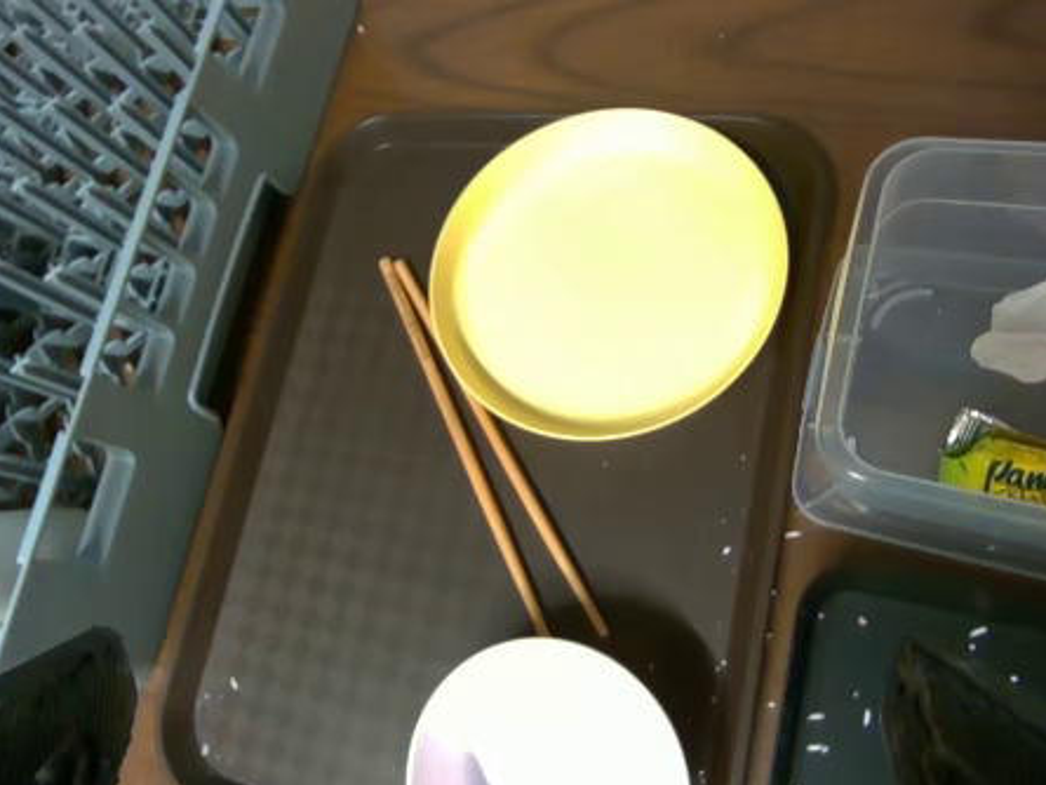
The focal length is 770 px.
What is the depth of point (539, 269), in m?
0.421
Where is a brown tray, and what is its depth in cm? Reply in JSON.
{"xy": [360, 595], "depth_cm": 40.7}
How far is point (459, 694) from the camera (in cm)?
33.4
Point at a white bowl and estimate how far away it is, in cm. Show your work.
Pixel: (544, 762)
Edge pixels: (412, 742), (678, 742)
Span in the image = 678 - 412 = 266 px
Real span ≈ 11.3 cm
Depth = focal length · real span / span in the image = 770 · 11.3 / 266 = 32.7 cm
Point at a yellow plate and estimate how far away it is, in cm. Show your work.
Pixel: (612, 243)
Edge pixels: (431, 274), (786, 274)
Span in the image = 786 - 431 = 355 px
Real span ≈ 18.5 cm
Depth = focal length · real span / span in the image = 770 · 18.5 / 355 = 40.1 cm
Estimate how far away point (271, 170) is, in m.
0.470
